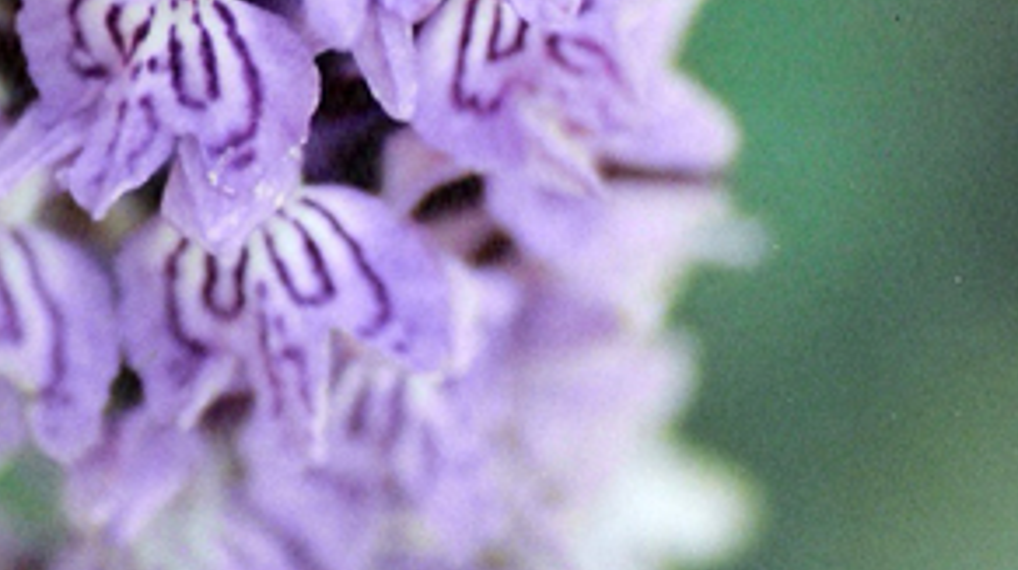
### How far should the jaws open to grab the purple petal at [281, 309]? Report lengths in millimetres.
Approximately 11 mm

### How far is the purple petal at [281, 309] from me, looking through this camera? Report lengths in millimetres.
Approximately 124 mm

